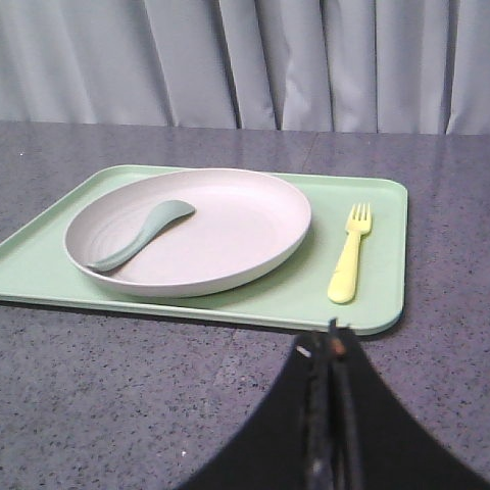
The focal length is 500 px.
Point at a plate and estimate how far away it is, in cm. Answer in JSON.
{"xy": [250, 222], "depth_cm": 52.6}
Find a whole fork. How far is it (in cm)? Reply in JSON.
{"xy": [358, 222], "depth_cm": 51.7}
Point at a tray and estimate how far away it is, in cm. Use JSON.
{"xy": [35, 273], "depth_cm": 45.6}
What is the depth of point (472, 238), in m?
0.496
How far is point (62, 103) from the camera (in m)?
0.834
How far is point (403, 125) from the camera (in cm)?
77.2
